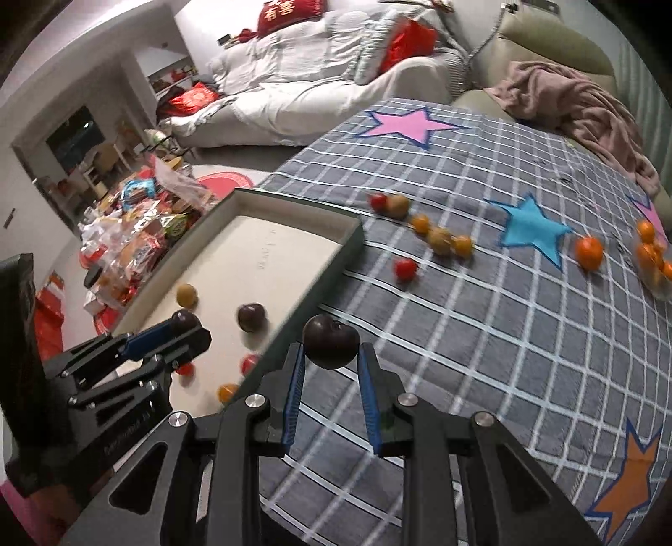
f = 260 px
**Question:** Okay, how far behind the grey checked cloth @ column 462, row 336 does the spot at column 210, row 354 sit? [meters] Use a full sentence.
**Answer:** The depth offset of the spot at column 210, row 354 relative to the grey checked cloth @ column 462, row 336 is 0.040 m.

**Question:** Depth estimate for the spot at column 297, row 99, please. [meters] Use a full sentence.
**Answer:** The spot at column 297, row 99 lies at roughly 1.073 m from the camera.

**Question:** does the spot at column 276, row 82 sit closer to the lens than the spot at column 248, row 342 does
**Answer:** No

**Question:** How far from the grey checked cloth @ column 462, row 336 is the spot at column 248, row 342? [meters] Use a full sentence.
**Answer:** The segment joining the spot at column 248, row 342 and the grey checked cloth @ column 462, row 336 has a length of 0.191 m.

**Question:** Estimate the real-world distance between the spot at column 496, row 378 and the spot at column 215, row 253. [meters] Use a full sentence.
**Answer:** Measured in 3D, the distance from the spot at column 496, row 378 to the spot at column 215, row 253 is 0.341 m.

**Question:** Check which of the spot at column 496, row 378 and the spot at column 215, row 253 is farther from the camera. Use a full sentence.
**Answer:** Checking the spot at column 496, row 378 against the spot at column 215, row 253, the farther from the camera turns out to be the spot at column 215, row 253.

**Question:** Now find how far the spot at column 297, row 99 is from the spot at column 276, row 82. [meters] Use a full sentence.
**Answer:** The real-world distance between the spot at column 276, row 82 and the spot at column 297, row 99 is approximately 0.770 m.

